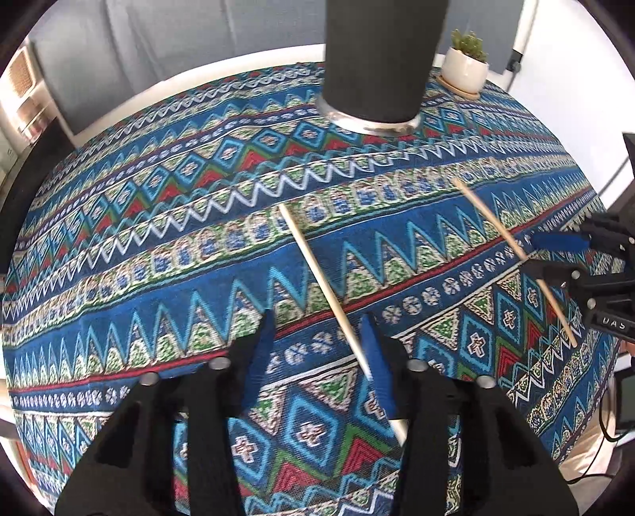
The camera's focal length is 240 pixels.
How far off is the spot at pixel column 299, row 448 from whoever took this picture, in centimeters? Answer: 9.7cm
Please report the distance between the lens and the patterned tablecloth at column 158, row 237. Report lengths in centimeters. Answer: 15.0cm
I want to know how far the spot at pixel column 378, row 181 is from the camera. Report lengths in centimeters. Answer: 17.4cm
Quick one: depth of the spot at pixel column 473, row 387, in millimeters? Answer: 63mm
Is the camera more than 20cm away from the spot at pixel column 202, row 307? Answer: no
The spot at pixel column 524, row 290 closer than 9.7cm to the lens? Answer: no
